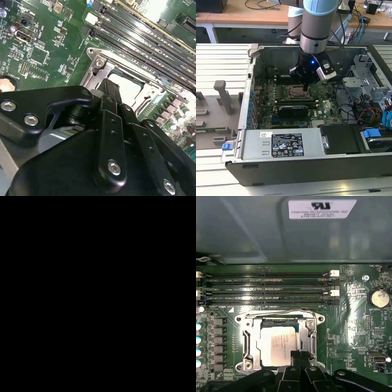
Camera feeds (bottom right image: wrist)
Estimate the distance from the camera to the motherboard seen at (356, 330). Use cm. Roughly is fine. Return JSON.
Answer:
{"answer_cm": 19}
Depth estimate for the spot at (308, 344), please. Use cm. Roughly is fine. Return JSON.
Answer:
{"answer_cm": 18}
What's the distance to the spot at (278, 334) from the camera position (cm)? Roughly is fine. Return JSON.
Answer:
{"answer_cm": 18}
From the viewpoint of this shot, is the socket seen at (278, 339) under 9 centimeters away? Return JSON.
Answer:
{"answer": false}
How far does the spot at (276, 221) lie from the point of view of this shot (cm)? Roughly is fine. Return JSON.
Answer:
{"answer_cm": 9}
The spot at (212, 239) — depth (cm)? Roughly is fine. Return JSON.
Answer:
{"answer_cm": 12}
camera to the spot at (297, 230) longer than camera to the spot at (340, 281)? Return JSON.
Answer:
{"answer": false}
